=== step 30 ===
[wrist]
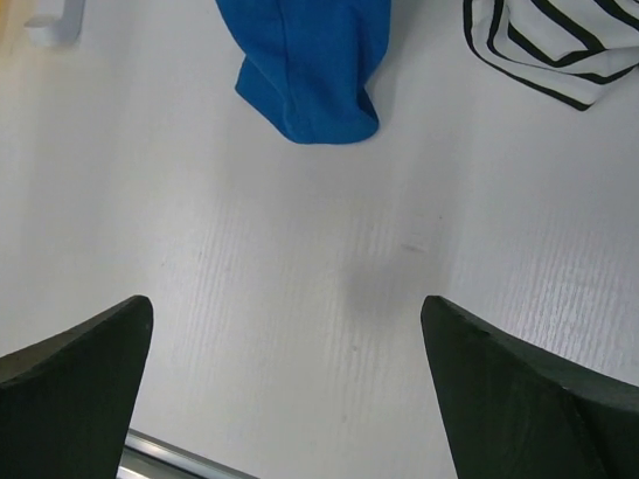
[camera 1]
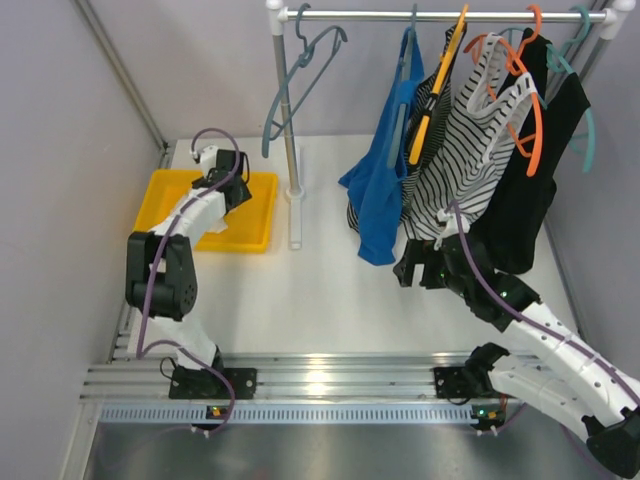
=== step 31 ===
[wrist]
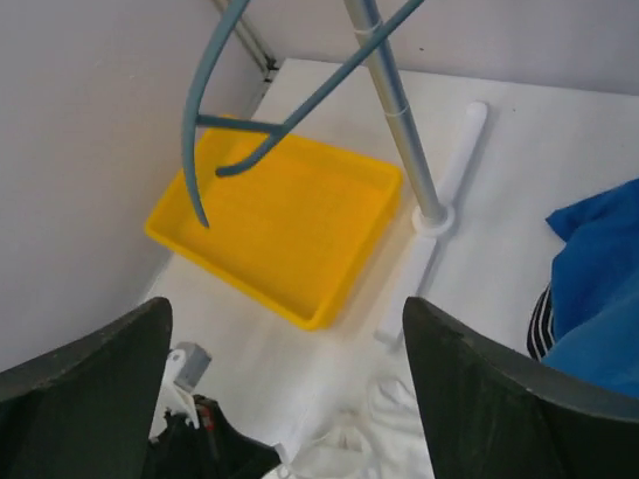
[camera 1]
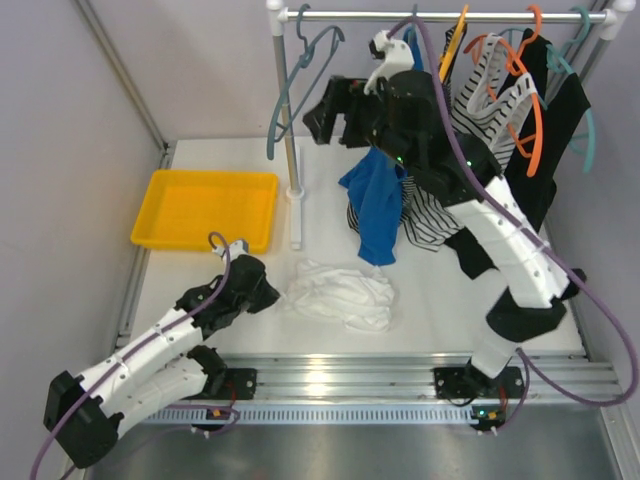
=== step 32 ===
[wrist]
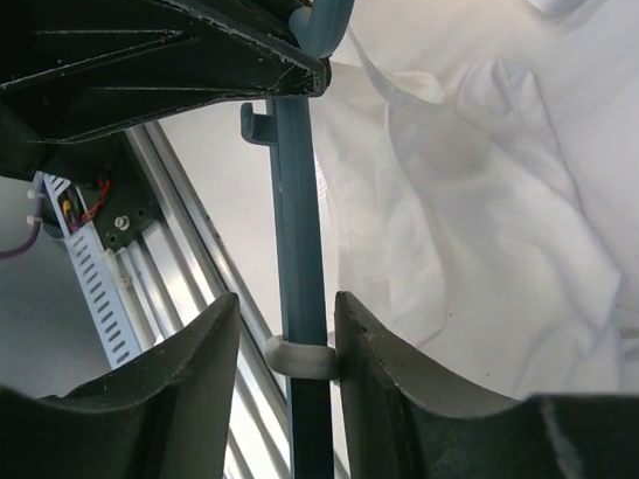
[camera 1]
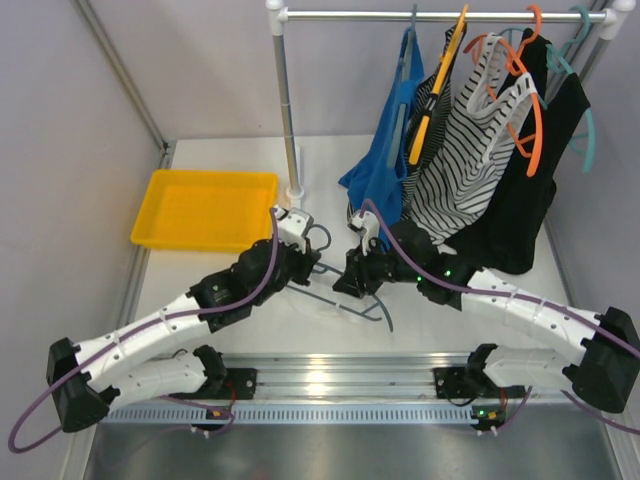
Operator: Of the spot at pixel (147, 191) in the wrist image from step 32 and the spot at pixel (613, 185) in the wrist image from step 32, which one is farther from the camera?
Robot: the spot at pixel (147, 191) in the wrist image from step 32
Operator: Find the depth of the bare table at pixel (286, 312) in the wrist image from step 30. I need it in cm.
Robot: 30.5cm
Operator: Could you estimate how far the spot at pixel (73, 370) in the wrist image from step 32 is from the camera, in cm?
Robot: 42.9cm
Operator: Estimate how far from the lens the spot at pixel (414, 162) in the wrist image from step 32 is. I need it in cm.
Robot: 30.5cm
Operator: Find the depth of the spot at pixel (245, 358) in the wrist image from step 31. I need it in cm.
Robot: 65.5cm
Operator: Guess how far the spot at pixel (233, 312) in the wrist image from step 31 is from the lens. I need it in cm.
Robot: 69.4cm
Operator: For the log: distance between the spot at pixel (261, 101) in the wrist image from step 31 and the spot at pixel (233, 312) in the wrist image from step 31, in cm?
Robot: 43.3cm
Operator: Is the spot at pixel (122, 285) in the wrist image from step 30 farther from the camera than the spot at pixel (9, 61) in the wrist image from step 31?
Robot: nope
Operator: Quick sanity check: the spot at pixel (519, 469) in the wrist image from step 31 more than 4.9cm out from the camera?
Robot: yep
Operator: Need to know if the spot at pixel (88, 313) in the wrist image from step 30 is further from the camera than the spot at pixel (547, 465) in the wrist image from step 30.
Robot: yep
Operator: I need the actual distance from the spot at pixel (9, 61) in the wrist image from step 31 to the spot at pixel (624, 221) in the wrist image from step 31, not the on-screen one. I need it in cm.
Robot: 75.4cm
